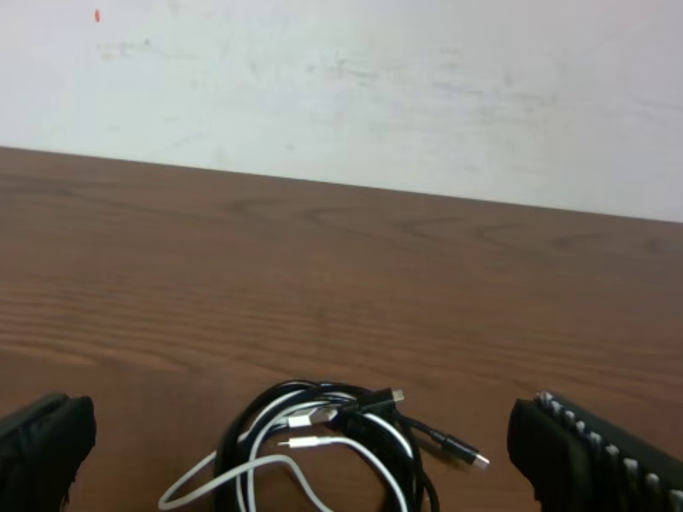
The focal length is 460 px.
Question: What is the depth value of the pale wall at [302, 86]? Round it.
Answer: 53 centimeters

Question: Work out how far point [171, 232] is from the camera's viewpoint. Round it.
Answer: 44 centimeters

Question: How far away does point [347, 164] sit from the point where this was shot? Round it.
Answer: 59 centimeters

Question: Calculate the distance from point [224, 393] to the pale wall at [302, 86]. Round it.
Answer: 37 centimeters

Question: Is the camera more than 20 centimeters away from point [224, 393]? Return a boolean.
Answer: True

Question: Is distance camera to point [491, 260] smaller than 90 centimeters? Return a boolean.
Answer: True

